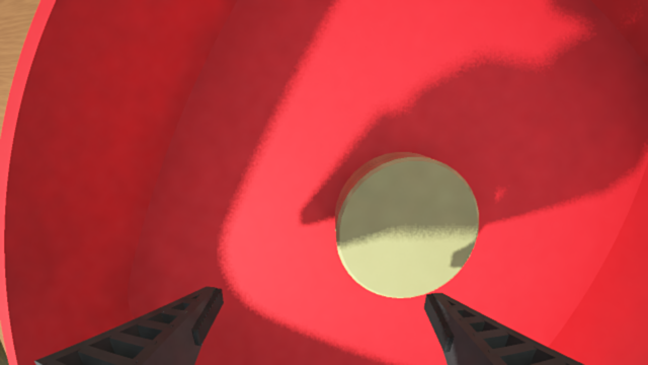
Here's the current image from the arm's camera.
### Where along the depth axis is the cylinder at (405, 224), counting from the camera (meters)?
around 0.109 meters

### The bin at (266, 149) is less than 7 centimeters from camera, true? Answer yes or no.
no

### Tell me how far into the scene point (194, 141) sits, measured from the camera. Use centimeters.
around 12.6 centimeters

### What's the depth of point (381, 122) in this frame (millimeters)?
around 124 millimeters

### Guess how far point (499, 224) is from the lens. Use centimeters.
around 13.1 centimeters

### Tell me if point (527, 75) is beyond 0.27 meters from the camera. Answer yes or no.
no

